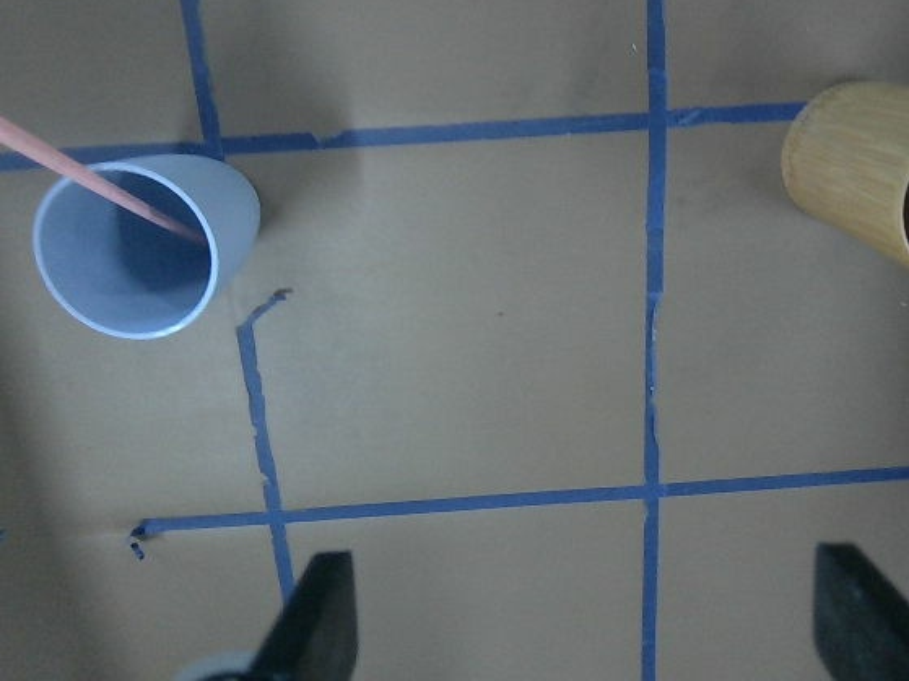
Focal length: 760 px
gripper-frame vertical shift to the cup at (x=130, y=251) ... up 2 inches
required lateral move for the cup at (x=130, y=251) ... left
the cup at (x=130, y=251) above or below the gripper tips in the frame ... above
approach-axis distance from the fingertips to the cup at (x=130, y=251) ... 9 inches
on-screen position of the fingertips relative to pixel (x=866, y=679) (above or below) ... above
